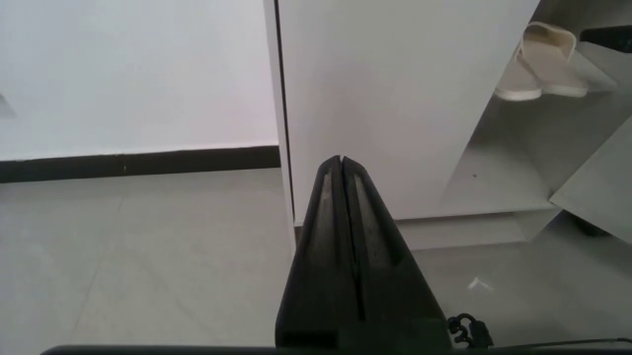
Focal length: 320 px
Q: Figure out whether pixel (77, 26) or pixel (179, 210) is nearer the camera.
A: pixel (77, 26)
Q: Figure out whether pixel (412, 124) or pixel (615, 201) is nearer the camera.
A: pixel (412, 124)
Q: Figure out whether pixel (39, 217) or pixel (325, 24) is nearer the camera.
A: pixel (325, 24)
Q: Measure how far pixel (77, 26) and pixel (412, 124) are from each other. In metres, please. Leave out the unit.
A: 0.443
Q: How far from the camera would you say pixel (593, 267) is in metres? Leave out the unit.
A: 0.524
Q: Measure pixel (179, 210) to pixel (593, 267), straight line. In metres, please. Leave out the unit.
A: 0.710
